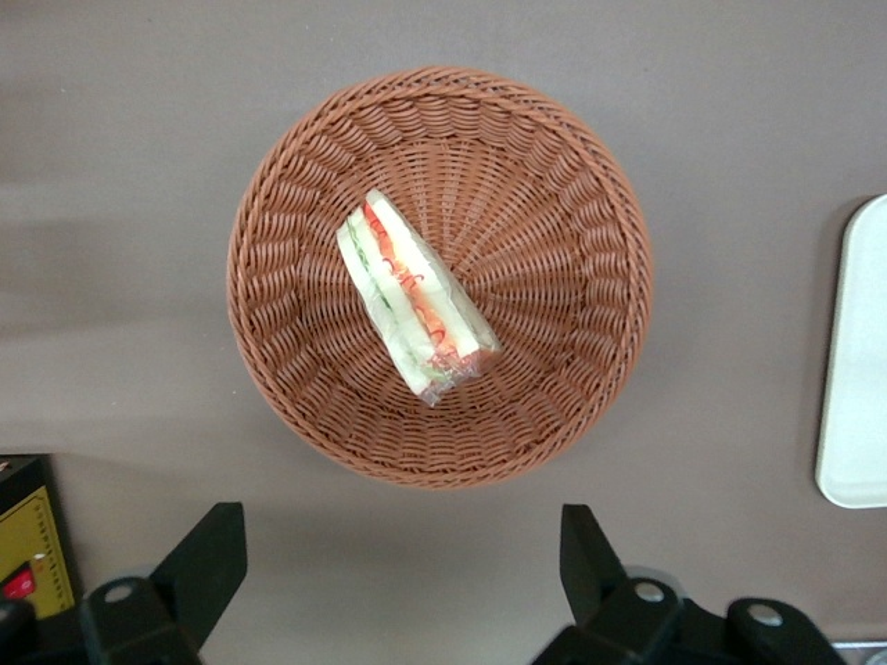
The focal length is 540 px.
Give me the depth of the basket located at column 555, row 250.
approx. 0.401 m
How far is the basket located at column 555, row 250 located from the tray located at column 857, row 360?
approx. 0.271 m
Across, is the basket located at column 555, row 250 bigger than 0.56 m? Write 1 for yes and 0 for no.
0
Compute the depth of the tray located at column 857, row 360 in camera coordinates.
approx. 0.436 m
